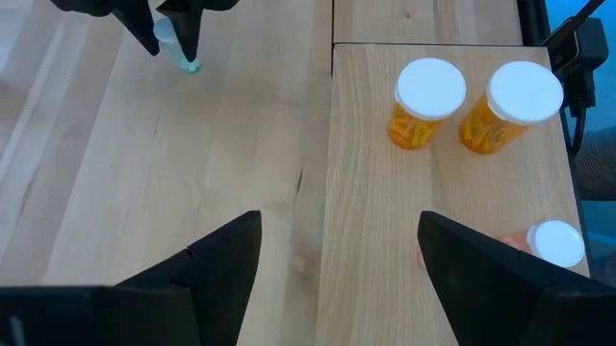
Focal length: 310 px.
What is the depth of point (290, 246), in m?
0.291
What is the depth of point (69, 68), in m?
0.375
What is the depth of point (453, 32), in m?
0.354
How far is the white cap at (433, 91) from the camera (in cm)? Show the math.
Real size ≈ 4.5 cm
Opposite edges: (407, 65), (454, 112)
Apparent size = √((454 - 407)² + (112 - 65)²) = 66 px
Depth = focal length · real size / apparent size = 310 · 4.5 / 66 = 21.1 cm
